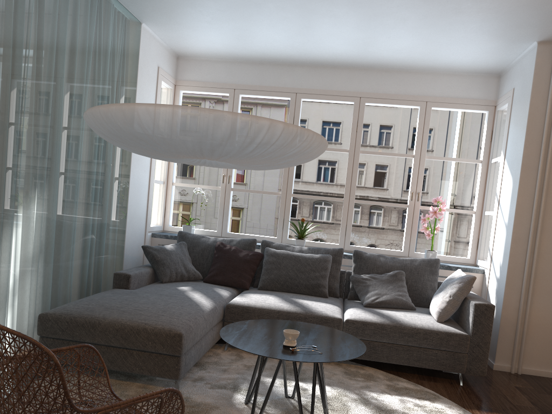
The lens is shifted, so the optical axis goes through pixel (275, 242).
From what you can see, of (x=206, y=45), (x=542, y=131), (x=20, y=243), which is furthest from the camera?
(x=206, y=45)

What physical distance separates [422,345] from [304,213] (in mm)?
57732

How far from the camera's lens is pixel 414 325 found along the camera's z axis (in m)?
3.69

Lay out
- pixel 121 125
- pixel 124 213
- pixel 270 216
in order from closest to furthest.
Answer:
pixel 121 125 < pixel 124 213 < pixel 270 216

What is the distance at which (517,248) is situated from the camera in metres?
4.06

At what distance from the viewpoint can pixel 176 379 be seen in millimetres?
2931

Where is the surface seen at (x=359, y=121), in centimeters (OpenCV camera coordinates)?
(90, -130, 510)

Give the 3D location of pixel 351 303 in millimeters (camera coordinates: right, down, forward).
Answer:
(679, 545, 4304)

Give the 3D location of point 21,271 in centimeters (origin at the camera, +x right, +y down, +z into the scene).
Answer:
(-166, 19, 311)

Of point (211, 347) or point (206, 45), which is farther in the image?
point (206, 45)

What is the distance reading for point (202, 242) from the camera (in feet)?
15.6

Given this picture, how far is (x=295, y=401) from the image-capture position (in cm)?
300

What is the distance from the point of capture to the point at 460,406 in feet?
10.5

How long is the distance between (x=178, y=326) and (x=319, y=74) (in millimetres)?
3367

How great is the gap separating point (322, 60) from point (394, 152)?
54628 mm

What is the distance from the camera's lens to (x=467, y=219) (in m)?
51.4

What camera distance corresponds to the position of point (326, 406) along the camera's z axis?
110 inches

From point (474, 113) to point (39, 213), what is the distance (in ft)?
180

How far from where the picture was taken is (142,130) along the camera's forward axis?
239 cm

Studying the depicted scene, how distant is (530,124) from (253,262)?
8.81 feet

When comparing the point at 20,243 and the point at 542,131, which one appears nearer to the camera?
the point at 20,243

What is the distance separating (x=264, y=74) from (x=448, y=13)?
7.14 feet

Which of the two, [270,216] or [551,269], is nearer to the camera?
[551,269]
